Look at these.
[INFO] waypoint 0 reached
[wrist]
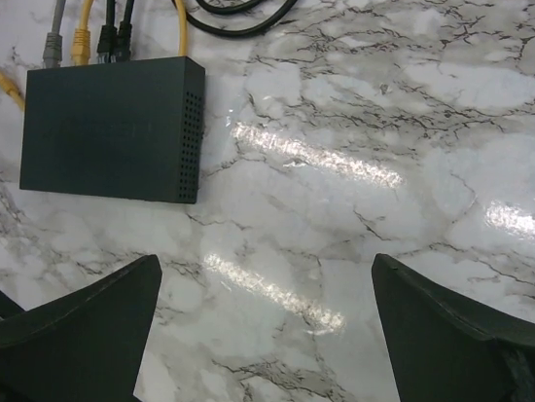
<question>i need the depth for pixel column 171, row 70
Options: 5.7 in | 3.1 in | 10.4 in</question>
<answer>10.4 in</answer>
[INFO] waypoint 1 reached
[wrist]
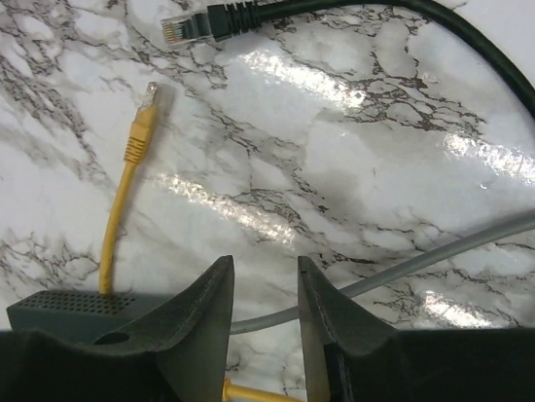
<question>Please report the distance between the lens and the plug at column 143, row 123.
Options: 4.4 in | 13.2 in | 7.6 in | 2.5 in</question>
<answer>7.6 in</answer>
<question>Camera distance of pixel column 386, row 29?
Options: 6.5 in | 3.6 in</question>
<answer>6.5 in</answer>
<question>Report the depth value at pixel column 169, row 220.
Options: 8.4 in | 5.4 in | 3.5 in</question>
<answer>8.4 in</answer>
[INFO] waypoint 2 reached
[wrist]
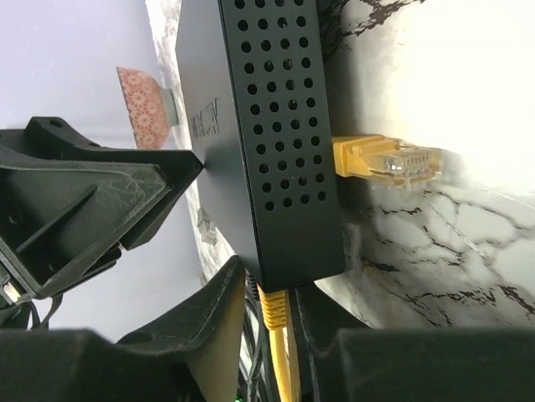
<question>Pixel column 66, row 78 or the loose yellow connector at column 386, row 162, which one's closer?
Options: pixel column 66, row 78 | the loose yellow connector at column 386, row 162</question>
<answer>the loose yellow connector at column 386, row 162</answer>
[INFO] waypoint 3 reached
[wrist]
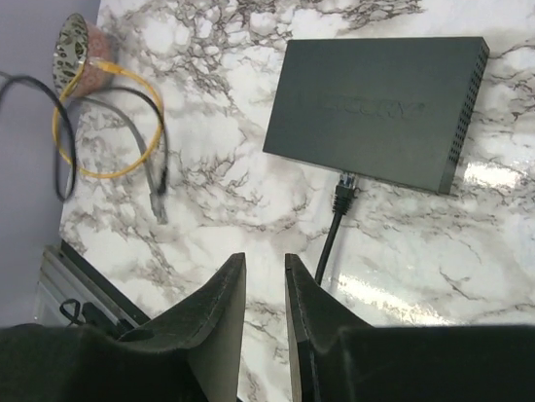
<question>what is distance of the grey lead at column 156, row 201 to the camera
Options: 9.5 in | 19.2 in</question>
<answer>19.2 in</answer>
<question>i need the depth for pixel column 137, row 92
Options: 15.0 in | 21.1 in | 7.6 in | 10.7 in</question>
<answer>21.1 in</answer>
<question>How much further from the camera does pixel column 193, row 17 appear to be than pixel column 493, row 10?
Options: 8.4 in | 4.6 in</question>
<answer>8.4 in</answer>
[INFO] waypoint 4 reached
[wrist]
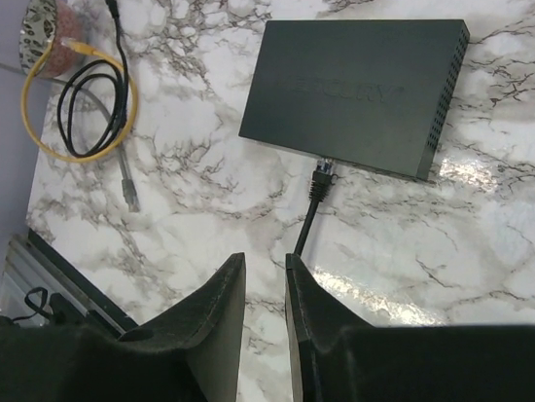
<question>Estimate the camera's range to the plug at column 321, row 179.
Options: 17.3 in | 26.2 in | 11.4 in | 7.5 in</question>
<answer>11.4 in</answer>
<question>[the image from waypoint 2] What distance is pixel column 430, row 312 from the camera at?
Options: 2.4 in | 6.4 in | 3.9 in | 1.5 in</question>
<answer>3.9 in</answer>
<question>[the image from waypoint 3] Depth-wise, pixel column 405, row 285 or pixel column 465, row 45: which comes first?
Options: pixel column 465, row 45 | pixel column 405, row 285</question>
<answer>pixel column 465, row 45</answer>
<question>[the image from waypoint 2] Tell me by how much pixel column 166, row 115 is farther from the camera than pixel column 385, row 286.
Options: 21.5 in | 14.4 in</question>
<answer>14.4 in</answer>
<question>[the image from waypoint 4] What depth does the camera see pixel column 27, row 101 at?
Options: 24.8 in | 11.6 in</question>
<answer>24.8 in</answer>
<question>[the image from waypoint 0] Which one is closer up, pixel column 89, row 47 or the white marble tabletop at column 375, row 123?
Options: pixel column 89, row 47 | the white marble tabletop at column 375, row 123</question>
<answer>the white marble tabletop at column 375, row 123</answer>
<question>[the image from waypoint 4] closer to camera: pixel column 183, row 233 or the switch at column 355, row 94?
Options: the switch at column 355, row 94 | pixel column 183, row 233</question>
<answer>the switch at column 355, row 94</answer>
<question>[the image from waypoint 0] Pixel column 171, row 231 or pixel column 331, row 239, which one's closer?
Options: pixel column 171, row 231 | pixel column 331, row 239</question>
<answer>pixel column 331, row 239</answer>
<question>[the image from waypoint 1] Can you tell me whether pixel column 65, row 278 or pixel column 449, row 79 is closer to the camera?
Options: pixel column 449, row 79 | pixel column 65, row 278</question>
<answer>pixel column 449, row 79</answer>
